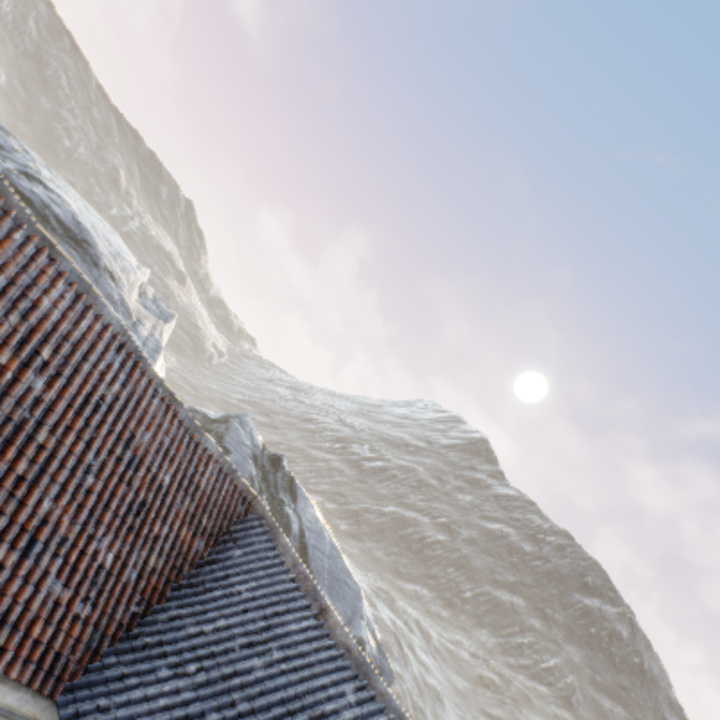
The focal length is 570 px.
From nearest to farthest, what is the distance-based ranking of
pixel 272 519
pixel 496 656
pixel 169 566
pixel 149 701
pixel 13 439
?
1. pixel 13 439
2. pixel 149 701
3. pixel 169 566
4. pixel 272 519
5. pixel 496 656

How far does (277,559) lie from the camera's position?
9.38 metres

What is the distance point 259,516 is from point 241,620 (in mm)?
2389

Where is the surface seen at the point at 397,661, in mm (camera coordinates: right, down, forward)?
(2754, 24413, 45777)

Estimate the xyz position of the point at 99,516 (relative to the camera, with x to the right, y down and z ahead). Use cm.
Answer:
(-344, 207, 705)

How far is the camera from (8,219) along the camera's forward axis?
6.31 metres

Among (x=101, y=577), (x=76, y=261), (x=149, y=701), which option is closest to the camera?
(x=149, y=701)

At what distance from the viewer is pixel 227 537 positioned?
9.43m

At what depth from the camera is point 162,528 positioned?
8.11m

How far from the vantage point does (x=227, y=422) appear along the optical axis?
27.2 metres

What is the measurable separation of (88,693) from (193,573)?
2.46 meters

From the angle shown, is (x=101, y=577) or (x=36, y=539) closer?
(x=36, y=539)

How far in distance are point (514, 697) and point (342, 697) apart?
239ft

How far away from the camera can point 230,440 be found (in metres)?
25.7

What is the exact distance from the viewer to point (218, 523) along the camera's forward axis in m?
9.37

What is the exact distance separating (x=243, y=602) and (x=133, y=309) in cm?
1875

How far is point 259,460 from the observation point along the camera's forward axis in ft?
87.9

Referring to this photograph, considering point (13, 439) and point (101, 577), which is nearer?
point (13, 439)

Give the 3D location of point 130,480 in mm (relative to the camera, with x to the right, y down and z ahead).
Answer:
(-3266, 1713, 7648)

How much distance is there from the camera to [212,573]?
870 cm

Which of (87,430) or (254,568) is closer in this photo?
(87,430)

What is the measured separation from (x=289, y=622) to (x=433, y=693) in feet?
168

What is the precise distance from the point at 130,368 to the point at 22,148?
2572cm
